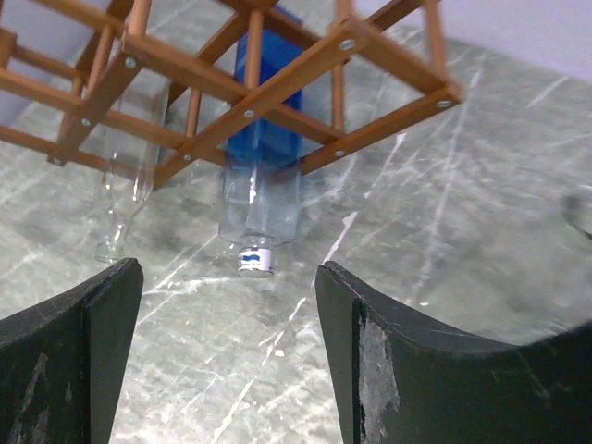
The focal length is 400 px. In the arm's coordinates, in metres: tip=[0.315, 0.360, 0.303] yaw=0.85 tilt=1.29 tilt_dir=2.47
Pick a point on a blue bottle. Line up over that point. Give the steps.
Blue bottle: at (262, 175)
Spot straight below the gripper: (291, 351)
Error right in the picture ≈ -0.011 m
Error up in the picture ≈ 0.149 m
Picture right, in the arm's axes = (cos(yaw), sin(yaw)) = (cos(0.85), sin(0.85)) = (0.660, 0.751)
Picture up, in the arm's axes = (-sin(yaw), cos(yaw)) = (-0.751, 0.660)
Move = error right × picture right + error up × picture up = -0.011 × (0.660, 0.751) + 0.149 × (-0.751, 0.660) = (-0.119, 0.090) m
Goal = tip + move = (0.315, 0.360) + (-0.119, 0.090) = (0.196, 0.450) m
Length of the move = √((-0.119)² + 0.090²) = 0.149 m
Lined up to begin with (within 0.02 m)? 0.149 ≥ 0.02, so no
